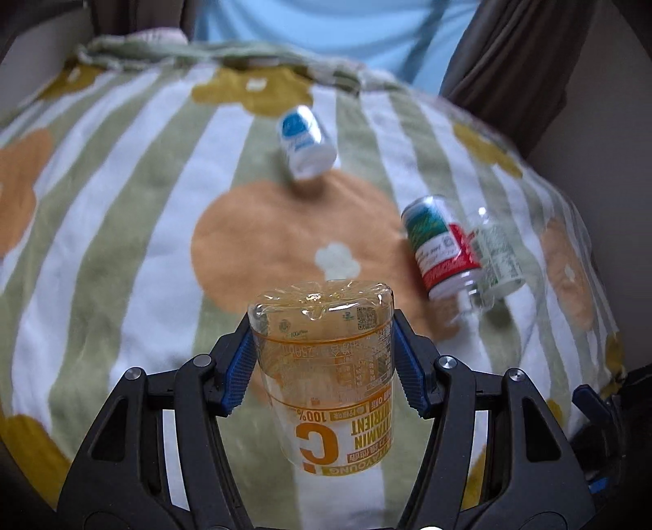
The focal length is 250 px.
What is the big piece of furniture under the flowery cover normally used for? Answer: Sleeping on
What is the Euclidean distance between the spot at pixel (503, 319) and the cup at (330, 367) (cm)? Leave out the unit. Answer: 27.7
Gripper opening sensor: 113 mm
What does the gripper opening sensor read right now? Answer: The gripper opening sensor reads 113 mm.
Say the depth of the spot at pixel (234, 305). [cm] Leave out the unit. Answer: 18.4
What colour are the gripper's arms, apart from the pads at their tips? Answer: Black
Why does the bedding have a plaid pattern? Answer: It isn't plaid; it has stripes and flowers.
